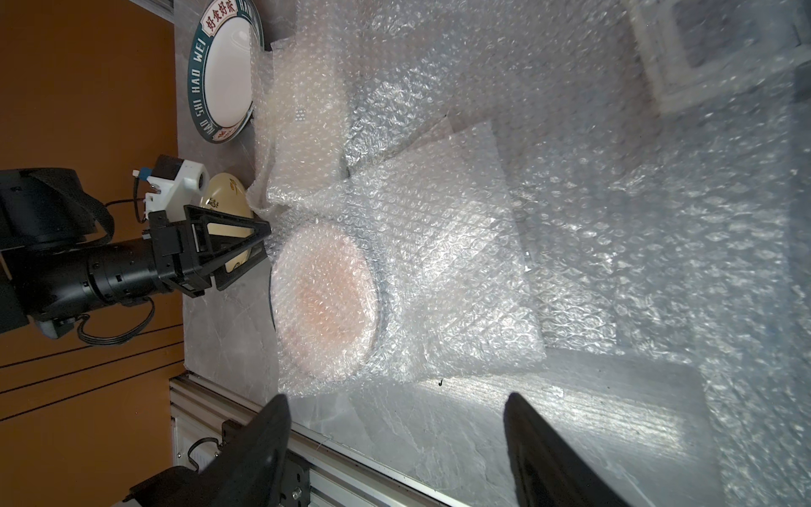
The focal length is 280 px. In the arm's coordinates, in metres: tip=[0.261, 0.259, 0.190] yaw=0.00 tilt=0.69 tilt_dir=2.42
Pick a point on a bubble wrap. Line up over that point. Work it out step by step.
Bubble wrap: pixel (423, 212)
Going straight down, the gripper lands at: (507, 308)
Error right in the picture ≈ -0.079 m
Error up in the picture ≈ 0.080 m
Picture right, in the arm's axes = (cos(yaw), sin(yaw)) = (cos(0.00), sin(0.00)) = (1.000, 0.000)
Picture up, in the arm's axes = (-sin(yaw), cos(yaw)) = (0.000, 1.000)
Move = error right · picture right + error up · picture up = -0.079 · (1.000, 0.000) + 0.080 · (0.000, 1.000) = (-0.079, 0.080) m
New position = tip + move = (0.261, 0.259) + (-0.079, 0.080) = (0.182, 0.339) m
Length of the move = √((-0.079)² + 0.080²) = 0.112 m
Already lined up (within 0.02 m)? 0.112 ≥ 0.02, so no
